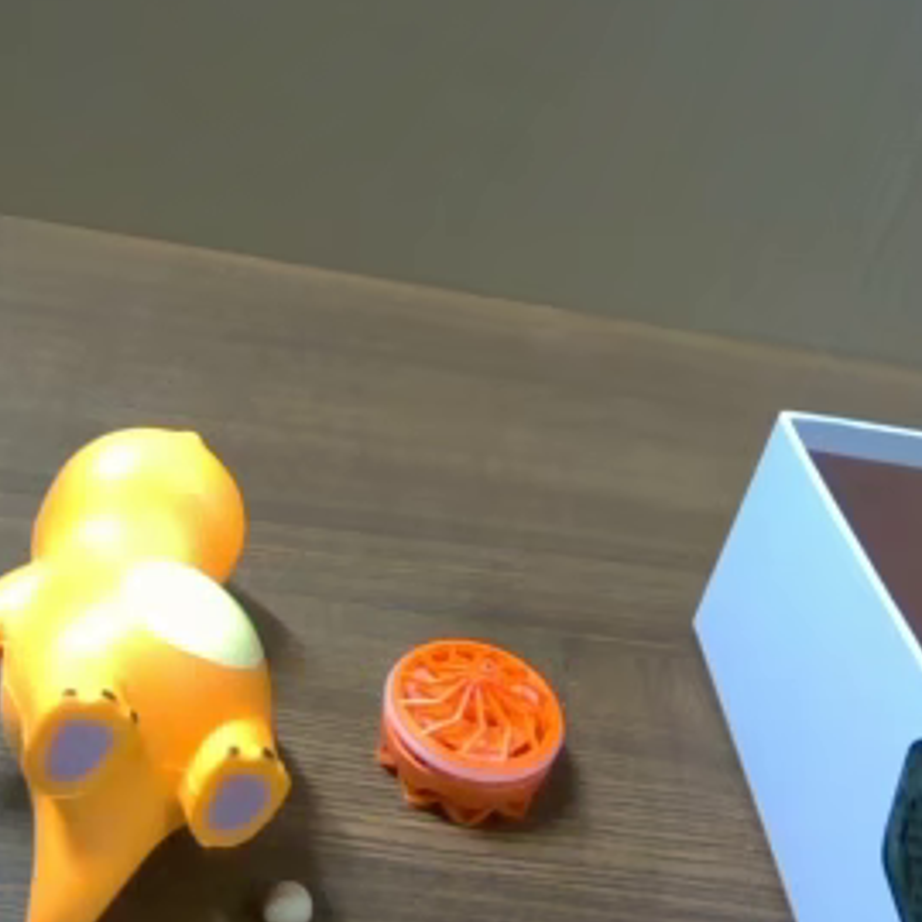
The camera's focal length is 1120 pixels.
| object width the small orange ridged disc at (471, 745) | 5 centimeters |
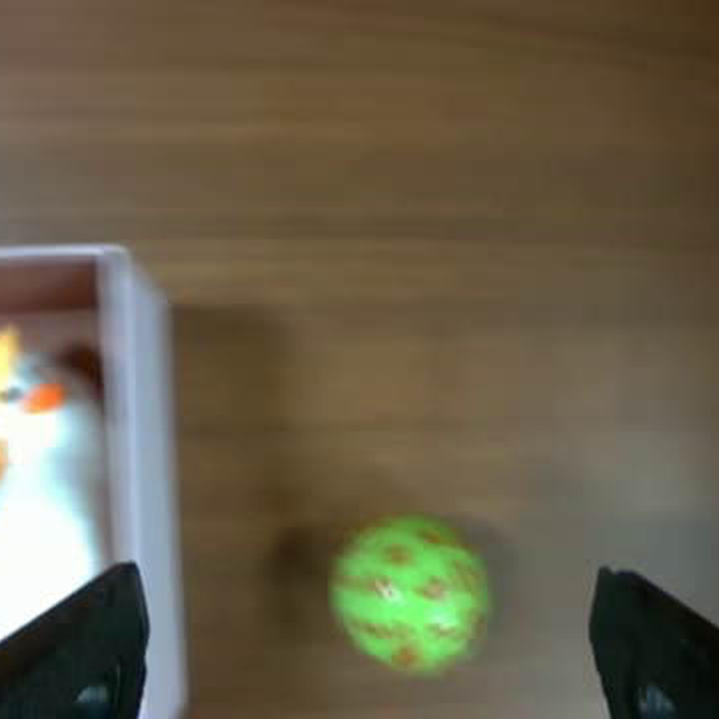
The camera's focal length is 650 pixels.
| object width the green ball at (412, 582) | 7 centimeters |
